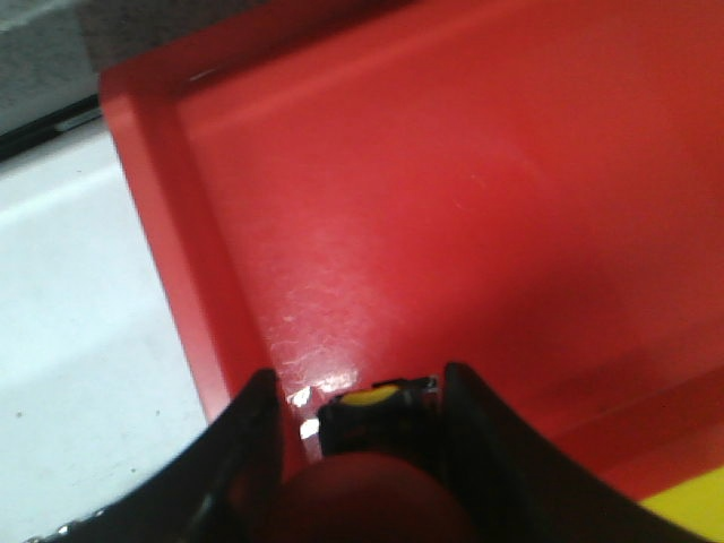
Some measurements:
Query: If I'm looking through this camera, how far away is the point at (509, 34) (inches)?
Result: 10.3 inches.
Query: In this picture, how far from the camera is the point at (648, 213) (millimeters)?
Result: 241 millimeters.
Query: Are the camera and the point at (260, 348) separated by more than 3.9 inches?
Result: Yes.
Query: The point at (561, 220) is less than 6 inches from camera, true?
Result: No.
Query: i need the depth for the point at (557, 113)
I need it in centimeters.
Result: 25.3 centimeters.
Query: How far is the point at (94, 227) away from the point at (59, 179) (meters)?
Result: 0.032 meters.
